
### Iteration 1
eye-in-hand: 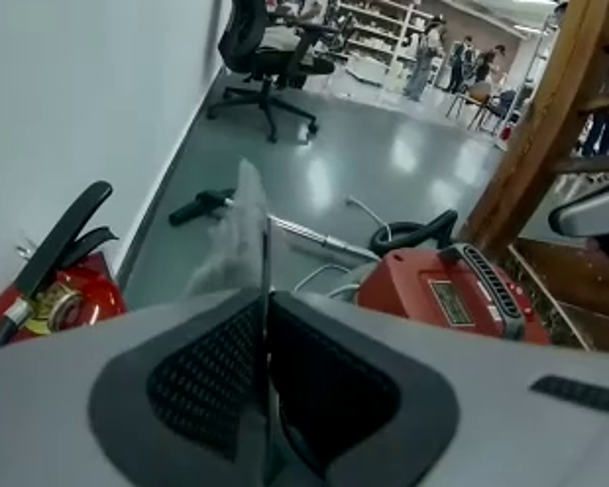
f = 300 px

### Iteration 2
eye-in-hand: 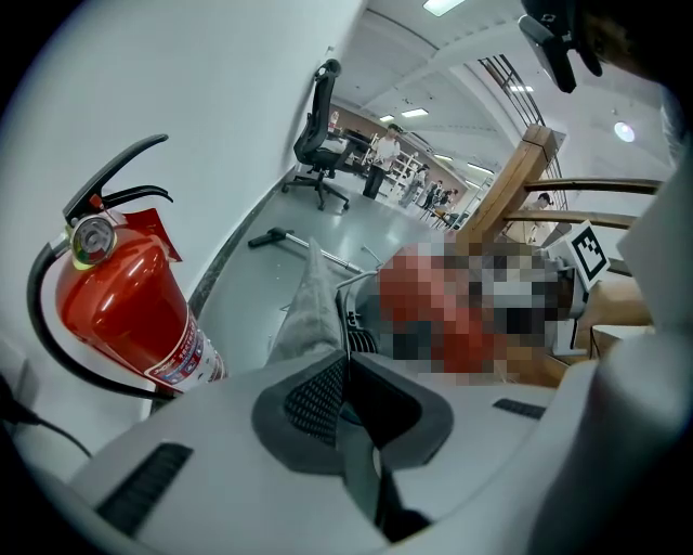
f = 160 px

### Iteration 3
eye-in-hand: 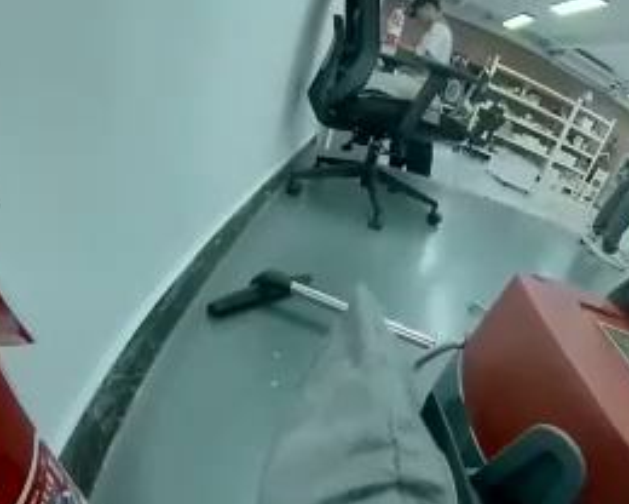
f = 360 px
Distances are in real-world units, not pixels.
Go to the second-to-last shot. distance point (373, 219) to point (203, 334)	1.73 m
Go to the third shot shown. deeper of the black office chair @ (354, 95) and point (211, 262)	the black office chair @ (354, 95)
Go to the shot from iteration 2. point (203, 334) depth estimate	0.21 m
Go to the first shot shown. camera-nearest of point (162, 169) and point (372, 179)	point (162, 169)
